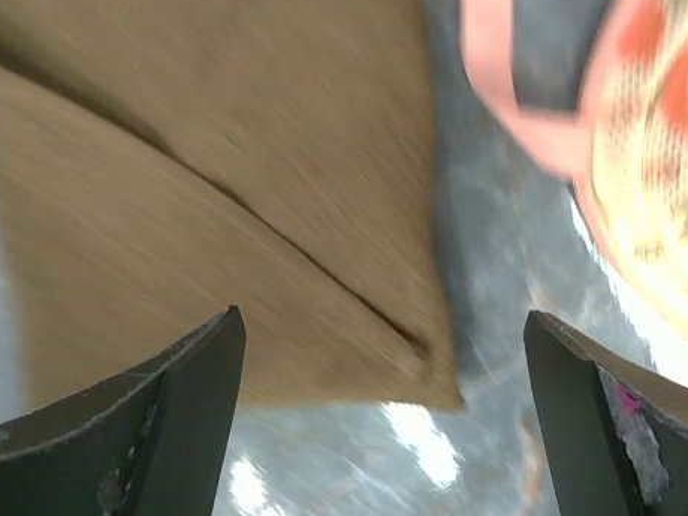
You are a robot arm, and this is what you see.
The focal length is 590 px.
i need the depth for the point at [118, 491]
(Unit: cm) 8.5 cm
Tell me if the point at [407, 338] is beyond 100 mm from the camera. Yes
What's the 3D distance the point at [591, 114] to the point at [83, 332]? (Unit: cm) 25.4 cm
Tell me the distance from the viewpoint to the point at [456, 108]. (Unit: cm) 23.2 cm
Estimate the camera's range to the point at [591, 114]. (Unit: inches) 7.9 in
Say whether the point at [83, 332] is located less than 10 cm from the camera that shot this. No
